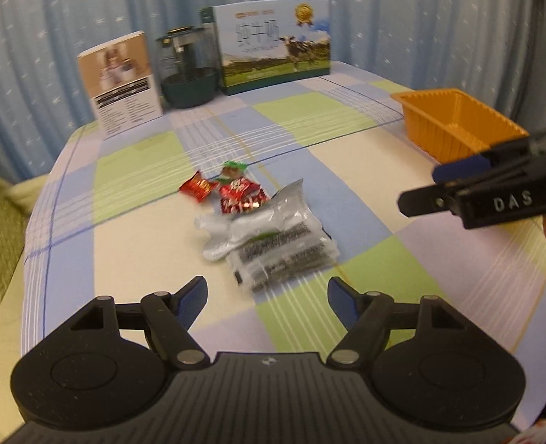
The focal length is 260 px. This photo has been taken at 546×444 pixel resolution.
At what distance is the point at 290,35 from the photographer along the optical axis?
1.546 feet

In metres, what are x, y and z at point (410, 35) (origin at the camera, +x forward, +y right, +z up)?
(0.663, 0.486, 0.647)

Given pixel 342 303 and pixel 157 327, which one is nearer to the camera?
pixel 157 327

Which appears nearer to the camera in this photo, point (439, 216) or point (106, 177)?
point (439, 216)

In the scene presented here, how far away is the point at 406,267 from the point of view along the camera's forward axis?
8.45 inches

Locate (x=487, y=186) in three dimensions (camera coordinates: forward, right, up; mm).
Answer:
(100, 108, 17)

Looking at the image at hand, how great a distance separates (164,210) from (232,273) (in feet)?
0.389

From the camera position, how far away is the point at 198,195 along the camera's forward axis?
0.923 ft

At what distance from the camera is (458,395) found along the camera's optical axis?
1.53 inches

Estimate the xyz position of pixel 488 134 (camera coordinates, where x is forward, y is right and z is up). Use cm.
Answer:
(33.7, 38.8, 15.3)

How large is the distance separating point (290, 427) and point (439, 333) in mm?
52

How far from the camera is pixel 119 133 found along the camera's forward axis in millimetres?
438

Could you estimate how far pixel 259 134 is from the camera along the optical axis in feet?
1.240

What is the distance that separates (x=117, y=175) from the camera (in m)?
0.336

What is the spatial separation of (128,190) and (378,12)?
0.885 m

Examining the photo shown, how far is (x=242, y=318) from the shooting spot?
19.6 centimetres

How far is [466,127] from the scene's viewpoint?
14.82 inches

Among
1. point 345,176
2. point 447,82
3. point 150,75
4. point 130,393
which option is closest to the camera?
point 130,393

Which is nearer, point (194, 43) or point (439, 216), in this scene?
point (439, 216)

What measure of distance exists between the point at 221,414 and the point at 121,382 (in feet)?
0.081

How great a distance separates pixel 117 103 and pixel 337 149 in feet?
1.339

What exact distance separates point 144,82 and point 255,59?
232mm

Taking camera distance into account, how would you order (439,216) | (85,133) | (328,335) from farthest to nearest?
(85,133) → (439,216) → (328,335)
